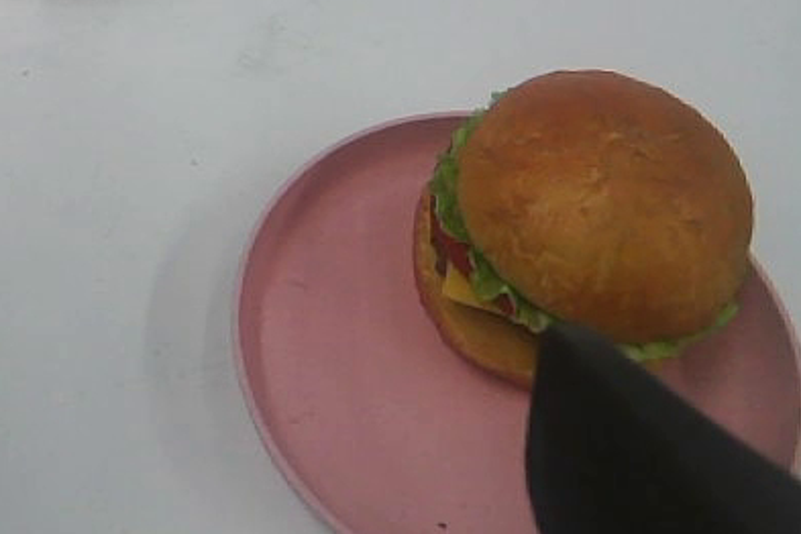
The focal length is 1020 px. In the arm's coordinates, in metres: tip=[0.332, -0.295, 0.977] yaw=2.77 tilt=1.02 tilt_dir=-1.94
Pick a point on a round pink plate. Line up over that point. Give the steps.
Round pink plate: pixel (339, 369)
Where the gripper would land: below the image
Offset right in the image ≈ 0.036 m
Offset up in the image ≈ 0.114 m
Image right, in the arm's axes = (cos(yaw), sin(yaw)) = (cos(2.77), sin(2.77)) = (-0.932, 0.363)
Image up, in the arm's axes = (-sin(yaw), cos(yaw)) = (-0.363, -0.932)
Move = offset right * image right + offset up * image up = 0.036 * (-0.932, 0.363) + 0.114 * (-0.363, -0.932) = (-0.075, -0.093) m
New position = tip + move = (0.332, -0.295) + (-0.075, -0.093) = (0.257, -0.388) m
Distance to move = sqrt((-0.075)^2 + (-0.093)^2) = 0.119 m
Lined up to begin with (within 0.02 m)? 0.119 >= 0.02, so no
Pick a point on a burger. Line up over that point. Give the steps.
Burger: pixel (592, 217)
Where the gripper would land: below the image
Offset right in the image ≈ 0.112 m
Offset up in the image ≈ 0.128 m
Image right, in the arm's axes = (cos(yaw), sin(yaw)) = (cos(2.77), sin(2.77)) = (-0.932, 0.363)
Image up, in the arm's axes = (-sin(yaw), cos(yaw)) = (-0.363, -0.932)
Move = offset right * image right + offset up * image up = 0.112 * (-0.932, 0.363) + 0.128 * (-0.363, -0.932) = (-0.151, -0.079) m
New position = tip + move = (0.332, -0.295) + (-0.151, -0.079) = (0.181, -0.374) m
Distance to move = sqrt((-0.151)^2 + (-0.079)^2) = 0.170 m
Lined up to begin with (within 0.02 m)? 0.170 >= 0.02, so no
